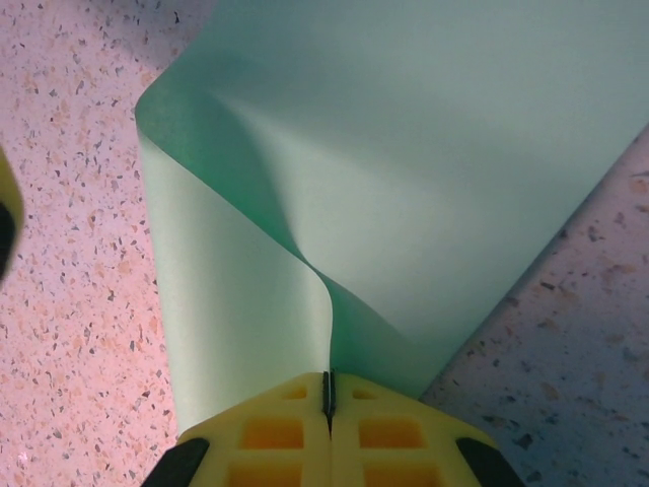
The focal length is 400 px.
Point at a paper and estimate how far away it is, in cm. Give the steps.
Location: (363, 166)
Opposite edges: (151, 221), (615, 158)
Span in pixels = √((615 - 151)² + (221 - 158)²) = 468 px
Physical span ≈ 11.3 cm
Depth = focal length × physical span / span in pixels = 400 × 11.3 / 468 = 9.7 cm
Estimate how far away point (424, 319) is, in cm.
8.5
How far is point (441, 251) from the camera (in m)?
0.08
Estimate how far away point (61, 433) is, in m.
0.14
